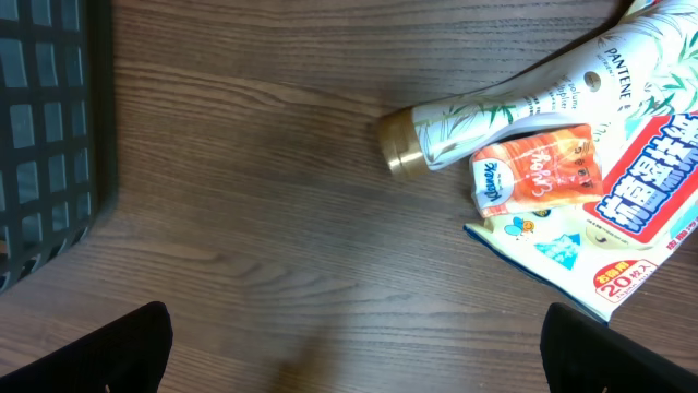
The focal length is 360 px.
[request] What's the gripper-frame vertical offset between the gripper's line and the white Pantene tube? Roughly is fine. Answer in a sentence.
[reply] To bring the jaws onto the white Pantene tube vertically in the wrist view, the gripper should travel 0.05 m up.
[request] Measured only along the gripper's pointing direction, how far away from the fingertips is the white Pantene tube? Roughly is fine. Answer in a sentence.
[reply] The approach depth from the fingertips to the white Pantene tube is about 0.14 m.
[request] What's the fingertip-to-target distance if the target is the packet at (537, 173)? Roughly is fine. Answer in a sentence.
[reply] From the fingertips, the distance to the packet at (537, 173) comes to 0.19 m.
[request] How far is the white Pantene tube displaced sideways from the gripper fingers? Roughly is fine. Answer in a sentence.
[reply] Relative to the jaws, the side-to-side position of the white Pantene tube is 0.16 m right.
